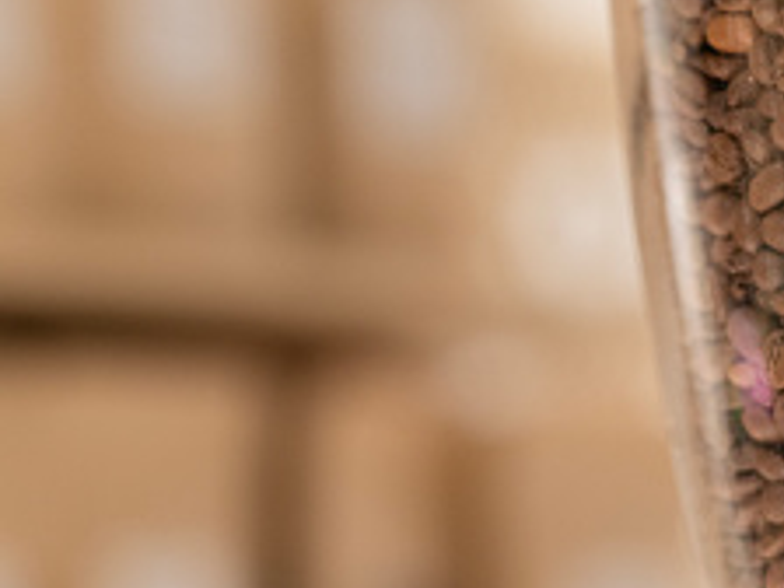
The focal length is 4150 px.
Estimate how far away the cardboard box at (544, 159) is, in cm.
315.3
